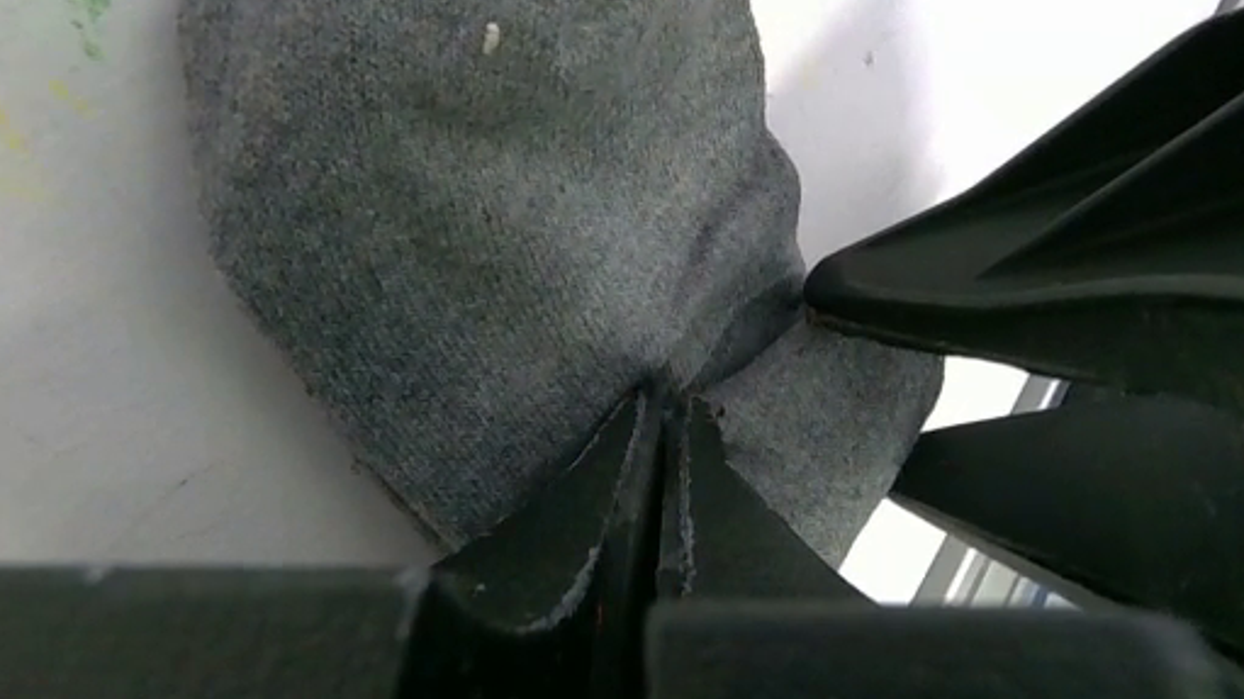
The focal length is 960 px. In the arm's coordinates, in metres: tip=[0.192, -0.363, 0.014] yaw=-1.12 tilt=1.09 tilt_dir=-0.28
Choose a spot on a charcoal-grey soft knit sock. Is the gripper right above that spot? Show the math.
Charcoal-grey soft knit sock: at (497, 181)
Spot straight below the gripper: (625, 393)
Offset right in the picture ≈ -0.037 m
Offset up in the picture ≈ 0.037 m
Picture right, in the arm's axes = (cos(yaw), sin(yaw)) = (cos(-1.12), sin(-1.12)) = (0.436, -0.900)
Picture up, in the arm's axes = (-sin(yaw), cos(yaw)) = (0.900, 0.436)
Move = offset right · picture right + offset up · picture up = -0.037 · (0.436, -0.900) + 0.037 · (0.900, 0.436) = (0.017, 0.049) m
Goal = tip + move = (0.192, -0.363) + (0.017, 0.049) = (0.209, -0.314) m
Length of the move = √(0.017² + 0.049²) = 0.052 m
Lined up (within 0.02 m)? 0.052 ≥ 0.02, so no
